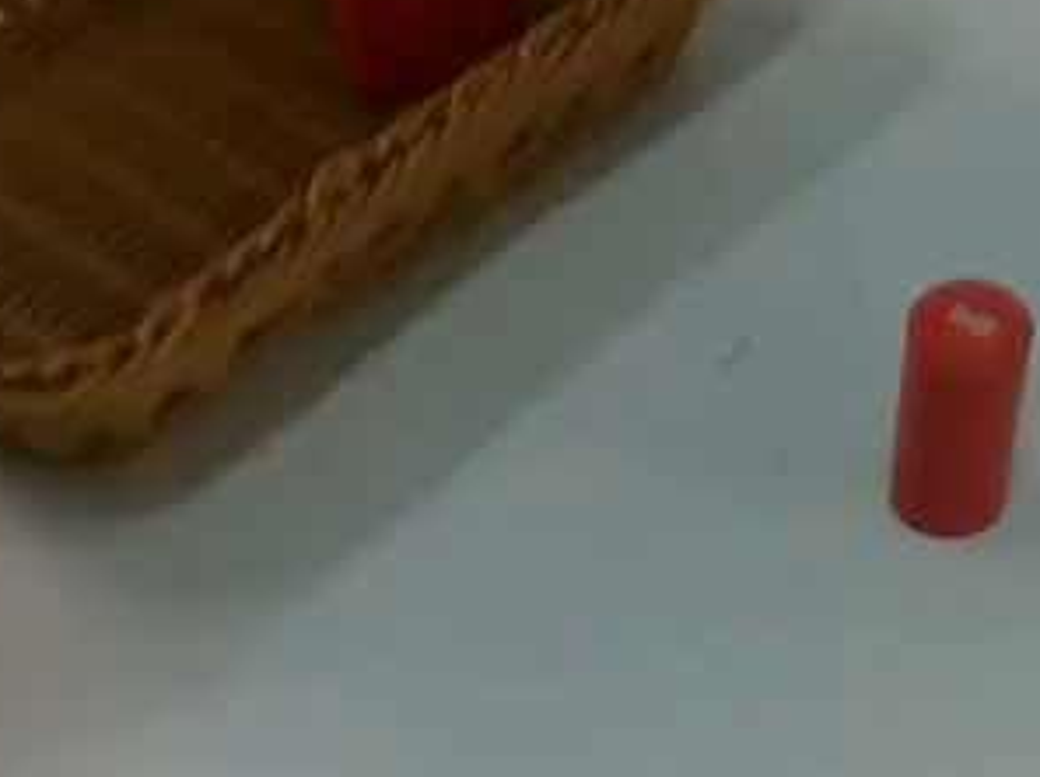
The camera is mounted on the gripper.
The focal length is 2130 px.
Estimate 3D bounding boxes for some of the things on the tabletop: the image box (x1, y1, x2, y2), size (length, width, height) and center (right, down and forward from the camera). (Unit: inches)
- red cylinder: [889, 280, 1033, 539], [1.1, 1.0, 2.4], [4.0, 0.3, 19.5] in

